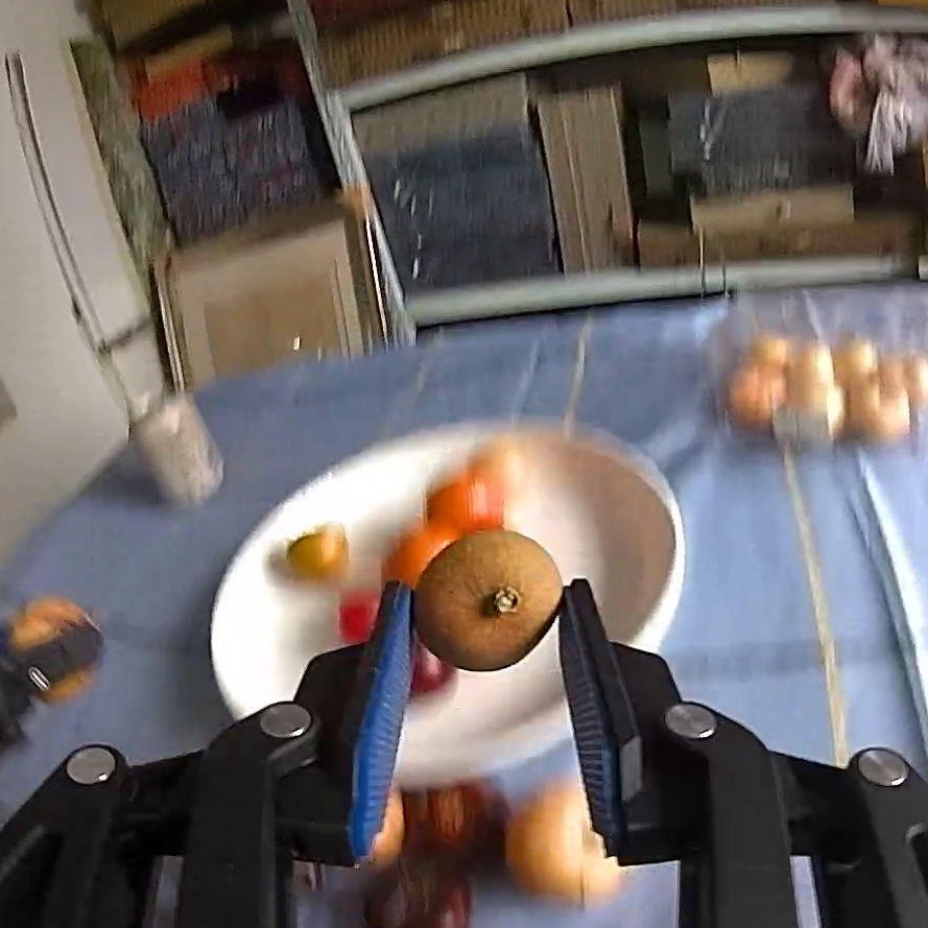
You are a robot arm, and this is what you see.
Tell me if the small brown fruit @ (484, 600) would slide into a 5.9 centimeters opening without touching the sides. Yes.
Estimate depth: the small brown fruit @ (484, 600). Roughly 11.5 centimeters.
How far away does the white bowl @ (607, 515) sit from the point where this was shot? Roughly 36.0 centimeters.
